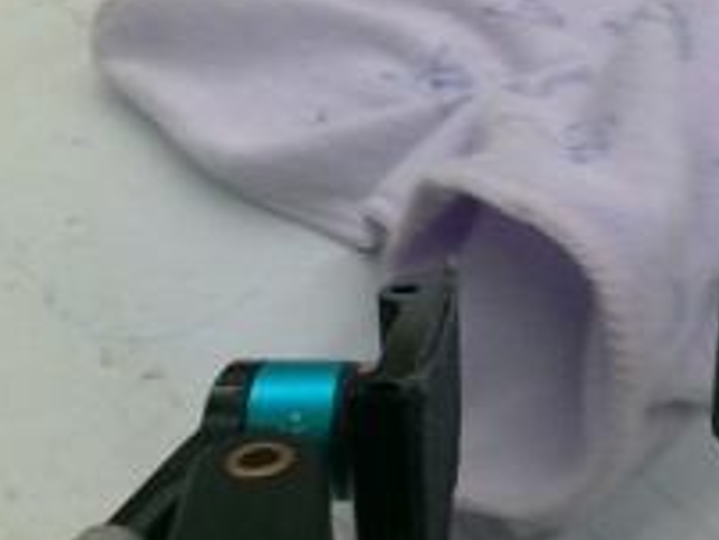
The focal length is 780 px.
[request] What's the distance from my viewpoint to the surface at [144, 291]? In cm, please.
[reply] About 23.3 cm.
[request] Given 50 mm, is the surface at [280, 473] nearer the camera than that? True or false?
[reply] False.
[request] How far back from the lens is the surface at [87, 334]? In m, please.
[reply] About 0.227 m.
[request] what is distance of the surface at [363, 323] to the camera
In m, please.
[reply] About 0.215 m.
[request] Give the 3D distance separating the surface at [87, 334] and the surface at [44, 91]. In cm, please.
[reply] About 11.1 cm.
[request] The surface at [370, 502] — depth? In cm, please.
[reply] About 7.9 cm.
